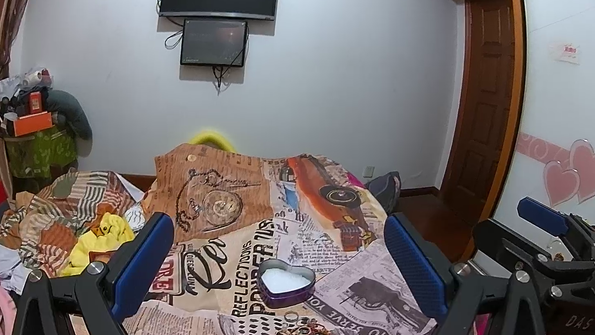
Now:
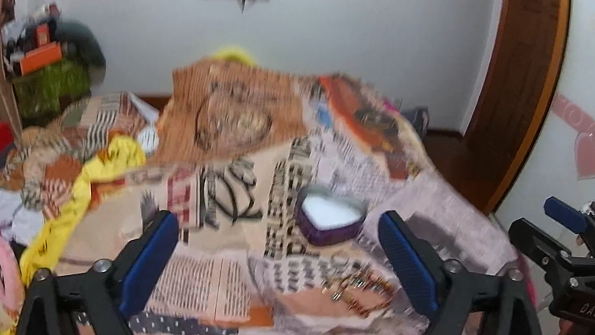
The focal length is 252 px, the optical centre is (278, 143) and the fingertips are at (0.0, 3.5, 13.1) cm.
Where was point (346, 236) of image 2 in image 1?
[297, 299]
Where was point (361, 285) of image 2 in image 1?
[307, 334]
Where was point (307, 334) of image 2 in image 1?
out of view
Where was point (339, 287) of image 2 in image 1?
out of view
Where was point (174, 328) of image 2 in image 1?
out of view
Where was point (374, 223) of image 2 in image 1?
[323, 288]
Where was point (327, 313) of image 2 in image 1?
out of view
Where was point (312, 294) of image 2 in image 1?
out of view
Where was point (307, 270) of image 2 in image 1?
[264, 324]
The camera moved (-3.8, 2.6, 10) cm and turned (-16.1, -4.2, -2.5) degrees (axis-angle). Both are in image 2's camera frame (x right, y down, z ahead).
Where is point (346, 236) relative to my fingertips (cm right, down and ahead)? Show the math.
Match in image 1: (297, 299)
Lens distortion: too large to triangulate
Depth by eye ≈ 30.0 cm
Right of the camera ≈ 8.7 cm
Down from the camera ≈ 11.9 cm
From the fingertips = (right, down, depth) − fingertips = (8.7, 11.9, 30.0) − (0.0, 3.5, 13.1) = (8.7, 8.4, 16.9) cm
Is that point where the fingertips would close? no
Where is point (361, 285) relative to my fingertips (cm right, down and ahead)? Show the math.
Match in image 1: (307, 334)
Lens distortion: too large to triangulate
Depth by eye ≈ 23.3 cm
Right of the camera ≈ 9.1 cm
Down from the camera ≈ 15.6 cm
From the fingertips = (right, down, depth) − fingertips = (9.1, 15.6, 23.3) − (0.0, 3.5, 13.1) = (9.1, 12.1, 10.2) cm
Is that point where the fingertips would close? no
